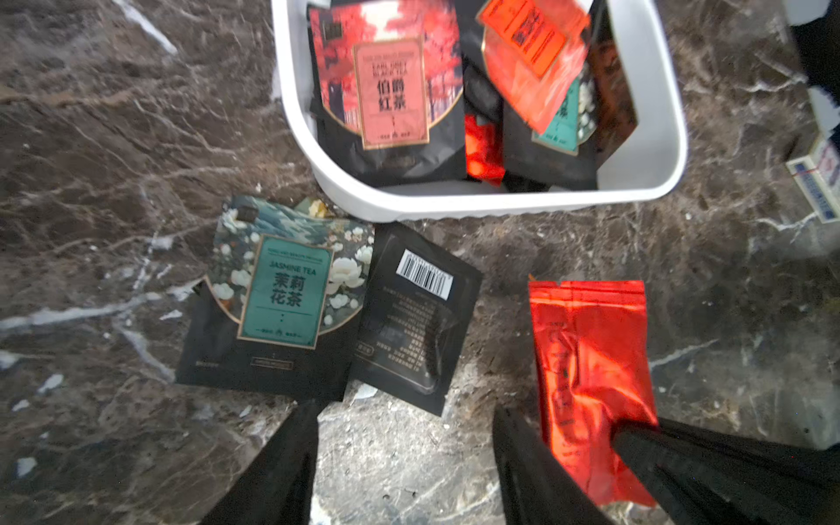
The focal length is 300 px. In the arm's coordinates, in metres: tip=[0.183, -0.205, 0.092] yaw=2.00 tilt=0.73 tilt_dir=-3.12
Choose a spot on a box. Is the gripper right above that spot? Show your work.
Box: pixel (640, 173)
Where the gripper would land: (369, 379)
Offset right in the image ~ 0.171 m
Offset up in the image ~ 0.119 m
Image right, in the arm's axes = (cos(yaw), sin(yaw)) = (cos(2.00), sin(2.00)) = (-0.416, 0.909)
Image up, in the arm's axes = (-sin(yaw), cos(yaw)) = (-0.909, -0.416)
Move = offset right * image right + offset up * image up = 0.171 * (-0.416, 0.909) + 0.119 * (-0.909, -0.416) = (-0.179, 0.106) m
Target = tip + move = (0.183, -0.205) + (-0.179, 0.106) = (0.004, -0.099) m
Length of the move = sqrt((-0.179)**2 + 0.106**2) = 0.208 m
Lined up (within 0.02 m)? 0.208 >= 0.02, so no
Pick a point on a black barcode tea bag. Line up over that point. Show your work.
Black barcode tea bag: pixel (424, 285)
Where the gripper would land: (369, 379)
Offset right in the image ~ 0.034 m
Offset up in the image ~ 0.049 m
Image right, in the arm's axes = (cos(yaw), sin(yaw)) = (cos(2.00), sin(2.00)) = (-0.416, 0.909)
Image up, in the arm's axes = (-sin(yaw), cos(yaw)) = (-0.909, -0.416)
Move = offset right * image right + offset up * image up = 0.034 * (-0.416, 0.909) + 0.049 * (-0.909, -0.416) = (-0.059, 0.011) m
Target = tip + move = (0.183, -0.205) + (-0.059, 0.011) = (0.124, -0.194) m
Length of the move = sqrt((-0.059)**2 + 0.011**2) = 0.060 m
Lined up before moving (within 0.02 m)? 0.060 >= 0.02, so no
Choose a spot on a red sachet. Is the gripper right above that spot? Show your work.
Red sachet: pixel (590, 318)
Where the gripper would land: (369, 379)
Offset right in the image ~ 0.080 m
Offset up in the image ~ 0.030 m
Image right, in the arm's axes = (cos(yaw), sin(yaw)) = (cos(2.00), sin(2.00)) = (-0.416, 0.909)
Image up, in the arm's axes = (-sin(yaw), cos(yaw)) = (-0.909, -0.416)
Move = offset right * image right + offset up * image up = 0.080 * (-0.416, 0.909) + 0.030 * (-0.909, -0.416) = (-0.061, 0.060) m
Target = tip + move = (0.183, -0.205) + (-0.061, 0.060) = (0.122, -0.145) m
Length of the move = sqrt((-0.061)**2 + 0.060**2) = 0.086 m
Lined up (within 0.02 m)? 0.086 >= 0.02, so no
